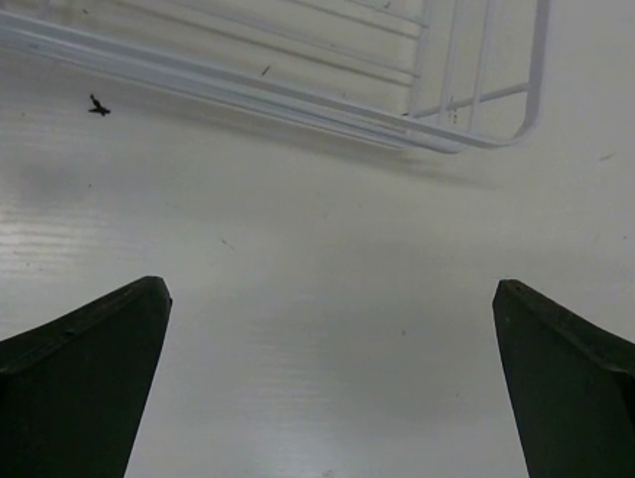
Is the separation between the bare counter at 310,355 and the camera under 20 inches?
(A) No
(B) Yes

(B) Yes

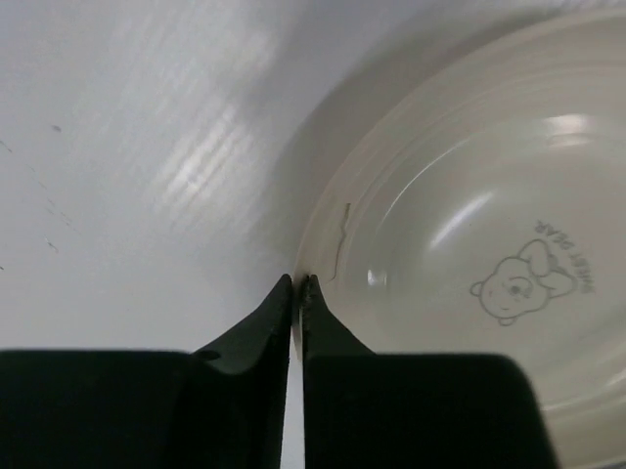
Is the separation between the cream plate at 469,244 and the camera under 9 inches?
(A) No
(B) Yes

(B) Yes

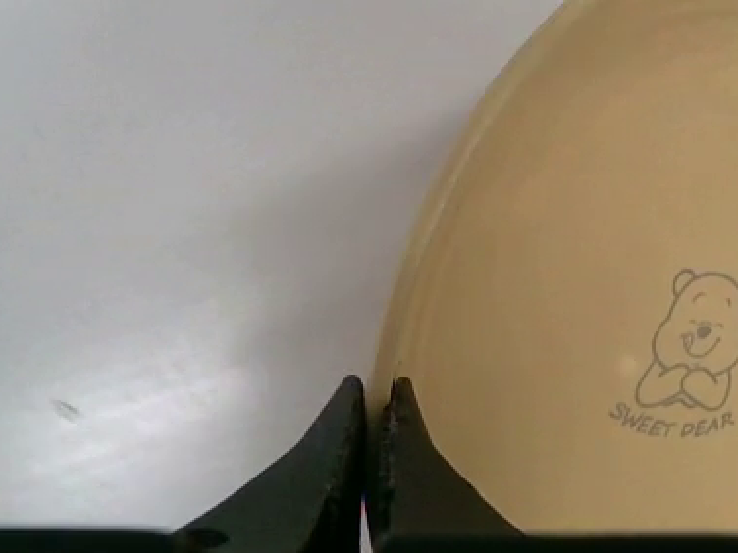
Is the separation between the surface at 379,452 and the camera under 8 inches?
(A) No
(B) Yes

(B) Yes

